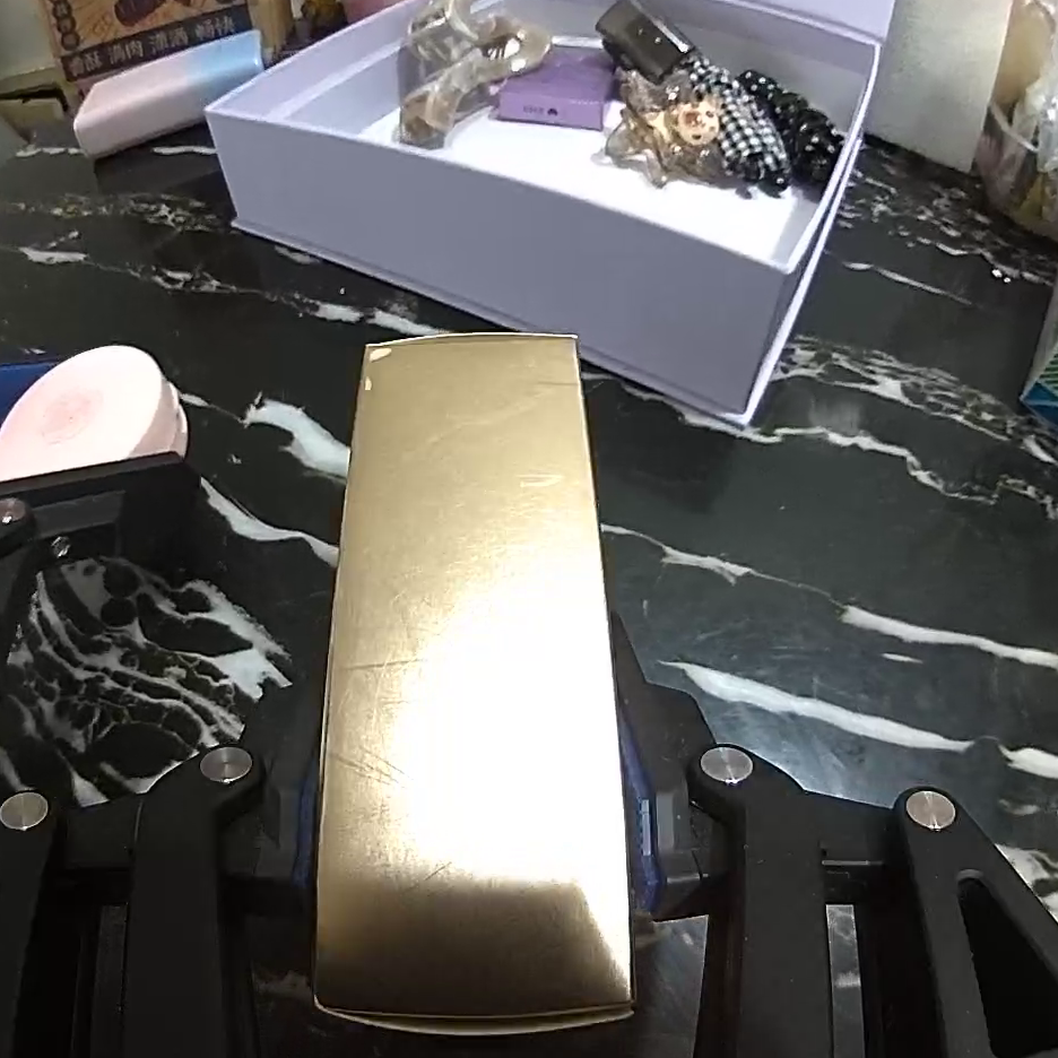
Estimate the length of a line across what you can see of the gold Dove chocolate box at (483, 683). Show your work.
Real size ≈ 3.7 cm
Endpoints: (327, 688), (613, 680)
Apparent size = √((613 - 327)² + (688 - 680)²) = 286 px
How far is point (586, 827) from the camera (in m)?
0.07
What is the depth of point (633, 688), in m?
0.09
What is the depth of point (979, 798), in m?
0.13
